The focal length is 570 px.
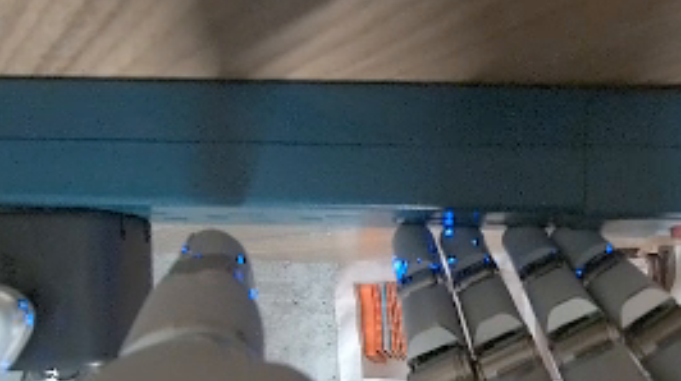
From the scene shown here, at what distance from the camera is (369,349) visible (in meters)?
0.89

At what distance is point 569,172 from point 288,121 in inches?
2.86

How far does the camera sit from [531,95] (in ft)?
0.46

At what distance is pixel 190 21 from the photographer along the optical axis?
0.15m

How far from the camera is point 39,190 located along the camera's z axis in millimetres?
185

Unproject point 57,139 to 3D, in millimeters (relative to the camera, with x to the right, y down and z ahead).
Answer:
(-74, -10, 184)

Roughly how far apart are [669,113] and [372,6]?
0.07 m

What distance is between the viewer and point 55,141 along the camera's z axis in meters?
0.18

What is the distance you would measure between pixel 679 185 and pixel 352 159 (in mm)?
83

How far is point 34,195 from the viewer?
0.608 ft

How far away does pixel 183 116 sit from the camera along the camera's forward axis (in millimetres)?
168

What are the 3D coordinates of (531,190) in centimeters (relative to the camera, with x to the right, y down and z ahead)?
(4.8, 0.0, 13.8)

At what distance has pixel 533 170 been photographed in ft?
0.46

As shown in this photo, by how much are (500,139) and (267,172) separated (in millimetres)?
60

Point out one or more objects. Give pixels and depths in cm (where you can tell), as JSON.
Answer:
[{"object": "strip", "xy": [431, 147], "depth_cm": 14.7}, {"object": "black plug block", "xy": [37, 254]}]
